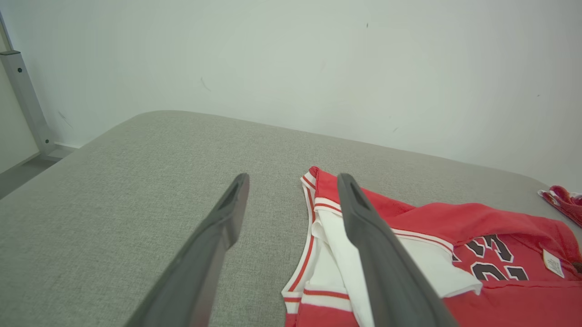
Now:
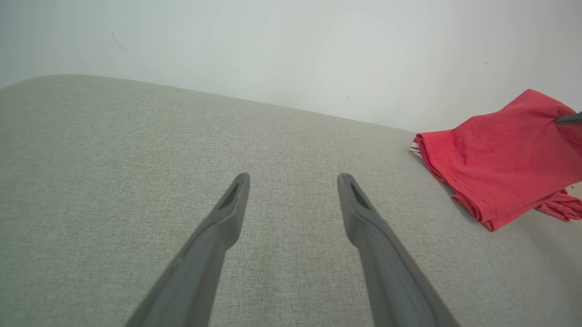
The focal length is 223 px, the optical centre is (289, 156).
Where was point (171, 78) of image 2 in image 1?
[241, 112]
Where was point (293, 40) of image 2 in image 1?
[347, 79]
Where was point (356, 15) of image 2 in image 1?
[406, 56]
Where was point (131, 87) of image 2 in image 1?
[221, 122]
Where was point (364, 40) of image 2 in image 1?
[414, 77]
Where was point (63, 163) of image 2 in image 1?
[192, 180]
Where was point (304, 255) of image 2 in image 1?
hidden
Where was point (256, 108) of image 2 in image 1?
[320, 139]
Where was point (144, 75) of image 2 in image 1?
[220, 110]
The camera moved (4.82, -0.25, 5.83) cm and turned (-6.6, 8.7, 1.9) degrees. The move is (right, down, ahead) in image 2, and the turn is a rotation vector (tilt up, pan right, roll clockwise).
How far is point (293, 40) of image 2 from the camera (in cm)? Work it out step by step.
In image 1: (347, 79)
Lens distortion: small
Without the rotation = (347, 79) rotated by (6.6, -8.7, -1.9) degrees = (311, 50)
Shift in x = 311 - 293 = 18 px
Pixels from centre = 311 - 289 = 22 px
Depth = (focal length * move right - pixels from centre * move ahead) / shift = (223 * 4.82 - 22 * 5.83) / 18 = (1074.86 - 128.26) / 18 = 946.6 / 18 = 52.6 cm
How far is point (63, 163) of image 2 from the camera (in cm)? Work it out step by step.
In image 1: (192, 180)
Lens distortion: too large to triangulate
Depth by eye: about 19.7 cm
